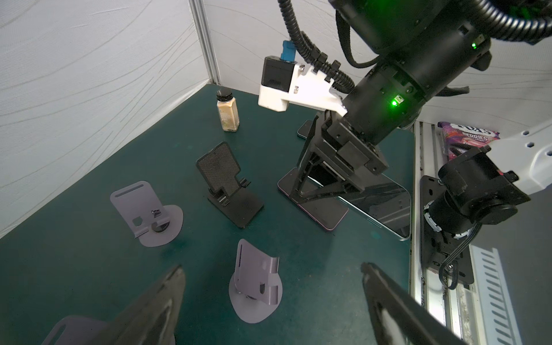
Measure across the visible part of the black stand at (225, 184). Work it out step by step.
Physical size ≈ 14.9 cm
Opposite edges: (207, 153), (248, 222)
Size in pixels = √((248 − 207)² + (222 − 153)²) = 80 px
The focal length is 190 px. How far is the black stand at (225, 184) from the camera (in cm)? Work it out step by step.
Distance from the camera = focal length × physical size / size in pixels = 190 × 14.9 / 80 = 35.4 cm
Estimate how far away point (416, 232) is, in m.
0.362
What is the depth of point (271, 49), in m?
0.616
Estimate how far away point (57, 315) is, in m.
0.301
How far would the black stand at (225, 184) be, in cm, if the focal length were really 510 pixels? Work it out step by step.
Distance from the camera = focal length × physical size / size in pixels = 510 × 14.9 / 80 = 95.0 cm
